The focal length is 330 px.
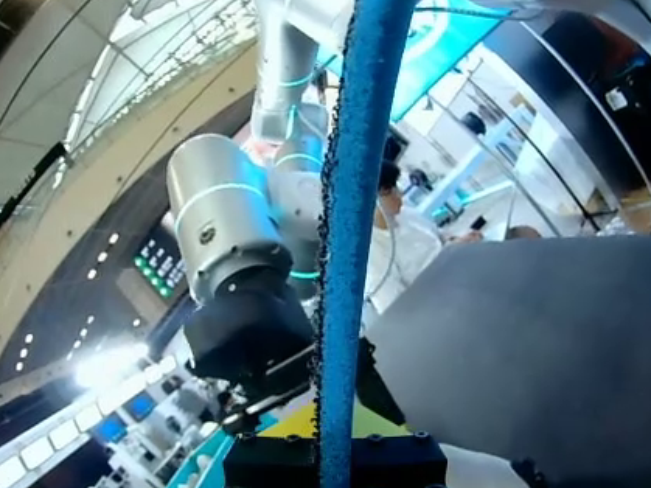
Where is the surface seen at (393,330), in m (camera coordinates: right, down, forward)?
(0.164, 0.206, 0.759)

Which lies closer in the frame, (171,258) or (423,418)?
(423,418)

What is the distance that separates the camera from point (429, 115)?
403.5 cm

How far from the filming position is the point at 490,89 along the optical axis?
2489 millimetres

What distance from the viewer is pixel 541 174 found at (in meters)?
1.58

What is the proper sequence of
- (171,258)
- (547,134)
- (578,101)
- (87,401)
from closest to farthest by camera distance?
(578,101) < (547,134) < (87,401) < (171,258)

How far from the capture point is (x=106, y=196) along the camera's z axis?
4891mm

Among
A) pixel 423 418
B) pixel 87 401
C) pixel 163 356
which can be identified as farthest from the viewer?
pixel 163 356

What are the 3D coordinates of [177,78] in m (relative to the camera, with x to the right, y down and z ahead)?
(-2.633, -3.020, 4.946)

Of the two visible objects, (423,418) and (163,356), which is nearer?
(423,418)

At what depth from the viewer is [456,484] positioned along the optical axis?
114 mm

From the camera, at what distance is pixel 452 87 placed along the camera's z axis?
323.1cm

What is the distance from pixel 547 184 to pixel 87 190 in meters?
6.40

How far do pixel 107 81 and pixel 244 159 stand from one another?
5.96m

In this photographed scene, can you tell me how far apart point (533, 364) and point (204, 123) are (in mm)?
6410

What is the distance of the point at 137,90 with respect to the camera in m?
4.65

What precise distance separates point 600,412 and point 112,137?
6.47 m

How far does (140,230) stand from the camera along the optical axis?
621.1cm

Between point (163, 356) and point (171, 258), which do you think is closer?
point (163, 356)

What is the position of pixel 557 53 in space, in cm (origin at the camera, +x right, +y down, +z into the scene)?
(105.1, -92.6, 105.5)

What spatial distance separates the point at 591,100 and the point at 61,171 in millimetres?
6835

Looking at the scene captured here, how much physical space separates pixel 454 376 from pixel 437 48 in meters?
1.30

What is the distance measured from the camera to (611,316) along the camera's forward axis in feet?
0.71
